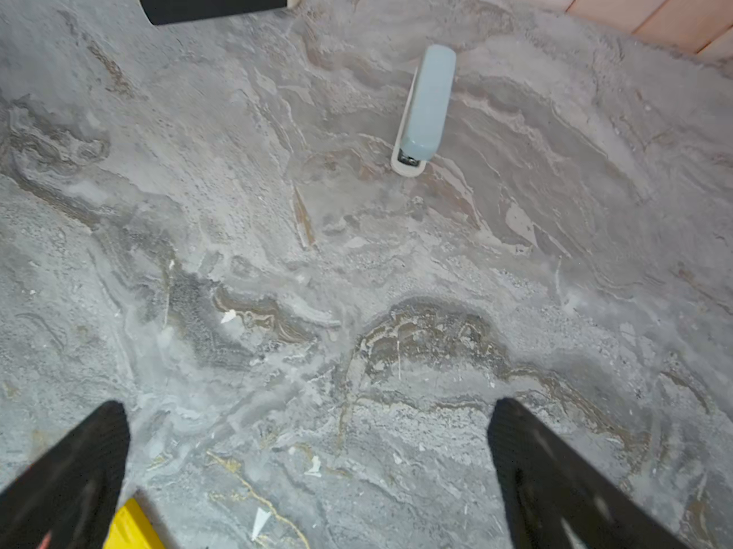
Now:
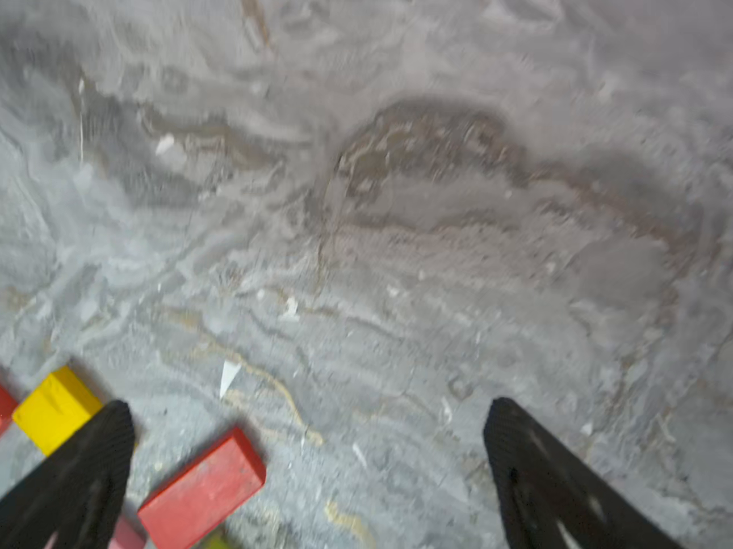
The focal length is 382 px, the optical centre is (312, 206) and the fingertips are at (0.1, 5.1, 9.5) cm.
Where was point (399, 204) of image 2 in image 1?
[405, 384]
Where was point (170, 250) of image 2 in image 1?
[224, 405]
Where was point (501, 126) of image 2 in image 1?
[487, 327]
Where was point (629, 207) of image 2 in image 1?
[591, 405]
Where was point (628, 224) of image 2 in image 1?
[590, 421]
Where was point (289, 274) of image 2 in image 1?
[315, 435]
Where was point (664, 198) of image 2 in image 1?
[618, 400]
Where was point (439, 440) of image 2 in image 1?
out of view
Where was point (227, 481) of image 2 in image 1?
out of view
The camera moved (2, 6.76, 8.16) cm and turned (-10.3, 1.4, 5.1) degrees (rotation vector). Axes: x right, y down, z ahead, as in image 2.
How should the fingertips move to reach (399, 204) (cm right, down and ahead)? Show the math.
Same point in image 1: (405, 384)
Lens distortion: small, but non-square pixels can throw off triangulation
Estimated depth ≈ 22.9 cm
Right of the camera = (x - centre x) · depth / focal length = (399 - 312) · 22.9 / 382 = 5.2 cm
Down from the camera = (y - centre y) · depth / focal length = (204 - 206) · 22.9 / 382 = -0.1 cm
From the fingertips = (right, down, depth) - fingertips = (5.2, -0.1, 22.9) - (0.1, 5.1, 9.5) = (5.1, -5.2, 13.4) cm
Between the fingers? no
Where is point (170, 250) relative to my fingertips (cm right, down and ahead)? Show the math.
Same point in image 1: (224, 405)
Lens distortion: small, but non-square pixels can throw off triangulation
Estimated depth ≈ 22.3 cm
Right of the camera ≈ -8.3 cm
Down from the camera ≈ 2.4 cm
From the fingertips = (right, down, depth) - fingertips = (-8.3, 2.4, 22.3) - (0.1, 5.1, 9.5) = (-8.4, -2.7, 12.8) cm
Between the fingers? no
